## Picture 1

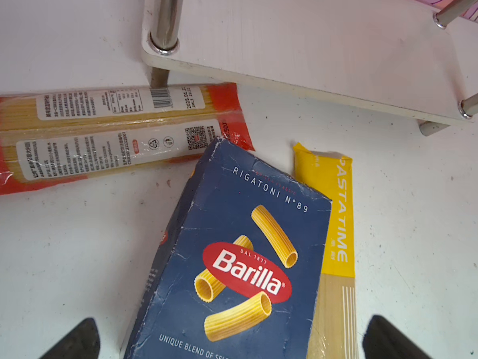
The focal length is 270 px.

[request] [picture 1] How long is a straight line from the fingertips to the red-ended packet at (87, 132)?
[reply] 23.0 cm
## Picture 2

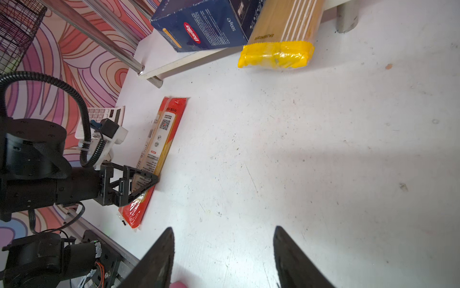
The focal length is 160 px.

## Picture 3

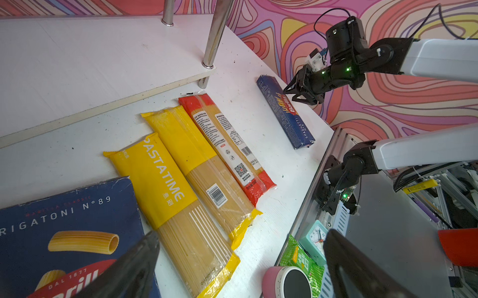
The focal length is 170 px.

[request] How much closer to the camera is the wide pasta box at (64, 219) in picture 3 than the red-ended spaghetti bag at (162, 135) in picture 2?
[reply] 18.3 cm
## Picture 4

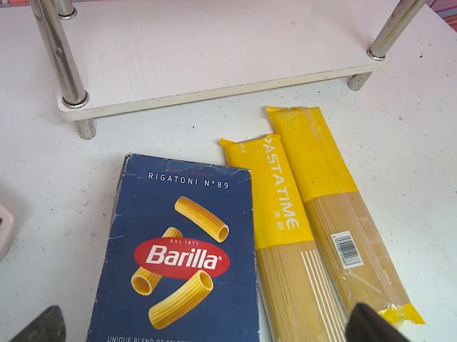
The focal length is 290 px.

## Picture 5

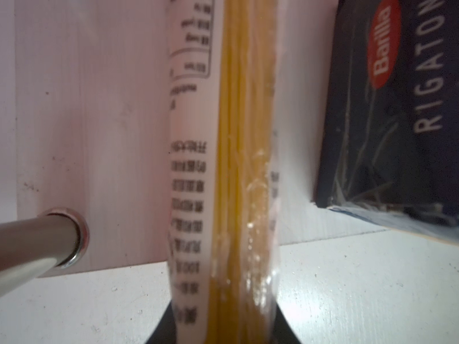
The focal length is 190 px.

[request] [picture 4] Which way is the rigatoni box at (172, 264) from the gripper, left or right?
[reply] left
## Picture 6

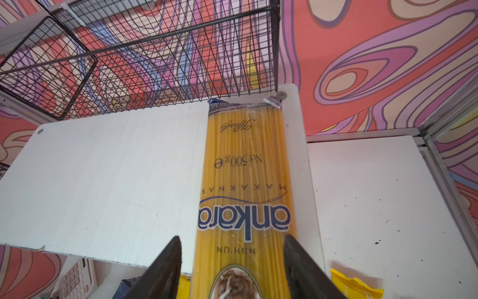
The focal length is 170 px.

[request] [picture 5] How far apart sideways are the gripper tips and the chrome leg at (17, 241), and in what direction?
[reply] 7.8 cm to the left
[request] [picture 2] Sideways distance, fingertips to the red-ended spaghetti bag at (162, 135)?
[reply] 13.0 cm to the left
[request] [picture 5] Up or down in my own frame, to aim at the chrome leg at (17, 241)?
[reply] up
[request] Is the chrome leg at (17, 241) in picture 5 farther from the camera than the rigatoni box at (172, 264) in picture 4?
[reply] nope
